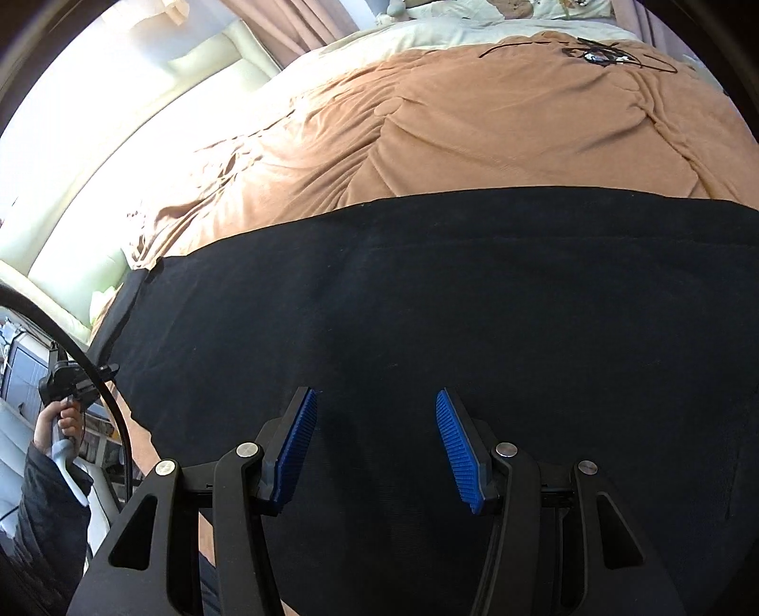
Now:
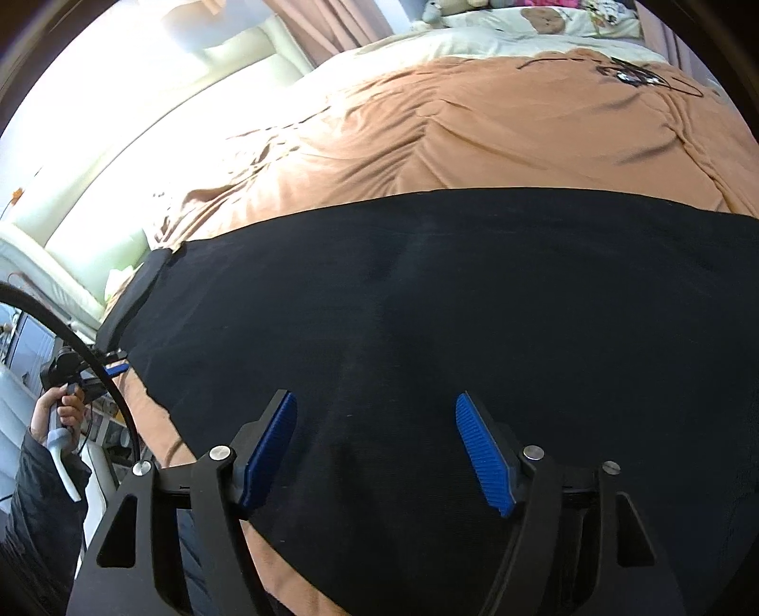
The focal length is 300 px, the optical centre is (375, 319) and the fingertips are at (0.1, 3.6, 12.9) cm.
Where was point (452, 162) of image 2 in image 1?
[405, 165]
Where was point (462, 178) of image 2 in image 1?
[411, 183]
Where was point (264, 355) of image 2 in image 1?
[230, 375]
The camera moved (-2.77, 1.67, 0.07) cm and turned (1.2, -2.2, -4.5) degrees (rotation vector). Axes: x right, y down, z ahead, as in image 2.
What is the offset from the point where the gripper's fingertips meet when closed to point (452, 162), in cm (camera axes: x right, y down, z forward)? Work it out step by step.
In image 1: (405, 165)
Lens distortion: too large to triangulate
Estimated depth ≈ 27.1 cm
Right of the camera ≈ 8.0 cm
Down from the camera ≈ -16.3 cm
From the fingertips = (right, down, depth) − fingertips = (8.0, -16.3, 27.1) − (0.1, 3.6, 12.9) = (7.9, -19.9, 14.2) cm
If I closed now, would that point be between the fingertips? no
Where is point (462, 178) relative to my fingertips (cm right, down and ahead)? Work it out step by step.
In image 1: (411, 183)
Lens distortion: too large to triangulate
Estimated depth ≈ 24.9 cm
Right of the camera ≈ 8.1 cm
Down from the camera ≈ -13.2 cm
From the fingertips = (right, down, depth) − fingertips = (8.1, -13.2, 24.9) − (0.1, 3.6, 12.9) = (8.0, -16.8, 12.0) cm
If I closed now, would that point be between the fingertips? no
